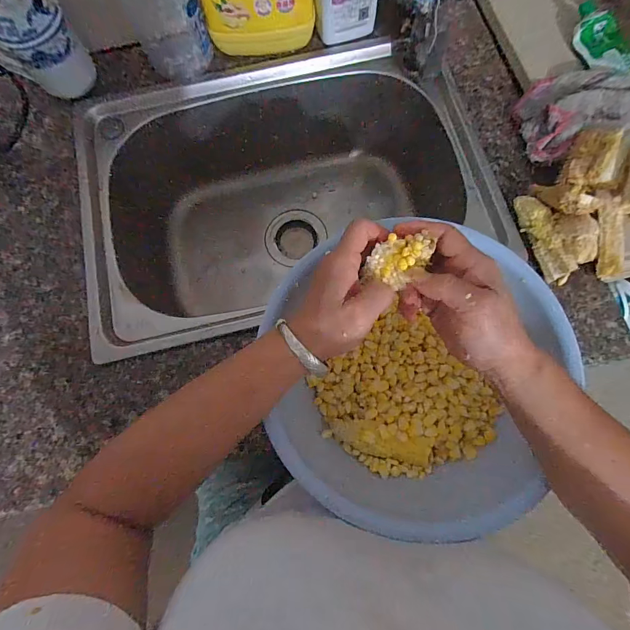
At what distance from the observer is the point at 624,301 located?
93.7 cm

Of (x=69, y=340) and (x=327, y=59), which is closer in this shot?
(x=69, y=340)

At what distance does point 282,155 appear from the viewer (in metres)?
0.639

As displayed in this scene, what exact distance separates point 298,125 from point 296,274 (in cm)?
39.3

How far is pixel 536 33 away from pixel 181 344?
633 millimetres

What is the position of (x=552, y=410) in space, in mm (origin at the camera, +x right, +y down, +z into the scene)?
(171, 69, 259)

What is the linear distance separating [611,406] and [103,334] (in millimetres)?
1377

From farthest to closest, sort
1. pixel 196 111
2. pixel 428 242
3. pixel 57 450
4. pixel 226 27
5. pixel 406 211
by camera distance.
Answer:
pixel 406 211, pixel 196 111, pixel 226 27, pixel 57 450, pixel 428 242

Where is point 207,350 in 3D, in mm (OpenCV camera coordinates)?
(-127, 42, 425)

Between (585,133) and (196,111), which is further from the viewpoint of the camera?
(196,111)

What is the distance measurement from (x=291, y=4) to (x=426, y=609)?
0.616 meters

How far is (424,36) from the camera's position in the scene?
1.528 ft

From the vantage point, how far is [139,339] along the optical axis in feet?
1.431

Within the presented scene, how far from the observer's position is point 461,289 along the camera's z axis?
24.9 cm

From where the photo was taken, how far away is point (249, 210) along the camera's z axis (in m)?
0.655

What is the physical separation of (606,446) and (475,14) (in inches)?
23.43

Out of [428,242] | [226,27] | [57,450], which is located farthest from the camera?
[226,27]

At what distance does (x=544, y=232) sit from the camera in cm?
41.6

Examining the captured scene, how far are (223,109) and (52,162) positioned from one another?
0.256m

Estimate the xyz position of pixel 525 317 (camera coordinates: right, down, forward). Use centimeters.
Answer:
(20.1, 0.2, 34.3)

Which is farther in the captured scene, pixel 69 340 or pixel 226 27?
pixel 226 27

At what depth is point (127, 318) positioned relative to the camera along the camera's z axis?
1.442 feet

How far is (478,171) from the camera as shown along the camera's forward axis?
46.8 centimetres
